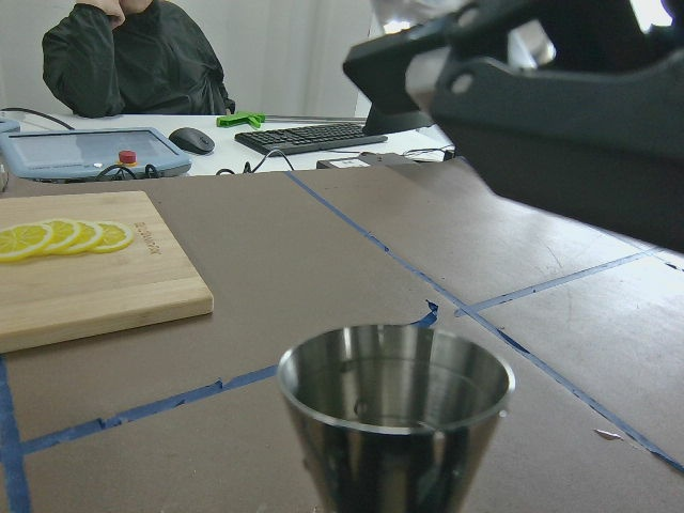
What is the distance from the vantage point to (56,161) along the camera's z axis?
858 millimetres

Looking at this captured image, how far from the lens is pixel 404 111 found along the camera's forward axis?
14.2 cm

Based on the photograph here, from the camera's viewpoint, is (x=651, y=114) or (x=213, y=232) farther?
(x=213, y=232)

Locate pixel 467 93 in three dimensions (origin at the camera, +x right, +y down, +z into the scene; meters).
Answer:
(0.025, -0.033, 0.098)

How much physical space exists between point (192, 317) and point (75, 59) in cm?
103.1

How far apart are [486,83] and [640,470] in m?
0.372

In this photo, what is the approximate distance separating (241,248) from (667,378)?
1.444 feet

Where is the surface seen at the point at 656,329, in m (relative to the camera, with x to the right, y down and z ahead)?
(0.344, 0.077, 0.543)

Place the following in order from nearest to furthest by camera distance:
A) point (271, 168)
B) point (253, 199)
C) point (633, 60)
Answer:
point (633, 60) → point (253, 199) → point (271, 168)

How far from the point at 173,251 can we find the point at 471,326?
0.982 feet

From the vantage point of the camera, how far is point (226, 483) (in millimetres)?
293

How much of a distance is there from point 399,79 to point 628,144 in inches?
2.86

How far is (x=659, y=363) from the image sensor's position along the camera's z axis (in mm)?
484

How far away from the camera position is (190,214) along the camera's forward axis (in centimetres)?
59.5

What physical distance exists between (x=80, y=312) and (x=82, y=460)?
127mm

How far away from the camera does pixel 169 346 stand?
1.271 ft

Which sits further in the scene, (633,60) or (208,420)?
(208,420)

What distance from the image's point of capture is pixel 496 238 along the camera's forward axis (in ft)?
2.263

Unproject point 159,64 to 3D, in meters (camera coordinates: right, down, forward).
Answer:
(-0.502, -0.535, 1.363)

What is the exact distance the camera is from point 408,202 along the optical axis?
0.757 m

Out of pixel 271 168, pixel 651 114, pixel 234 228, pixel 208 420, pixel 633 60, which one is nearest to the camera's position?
pixel 651 114

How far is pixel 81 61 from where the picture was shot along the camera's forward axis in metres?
1.158

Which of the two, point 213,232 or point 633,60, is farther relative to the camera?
point 213,232
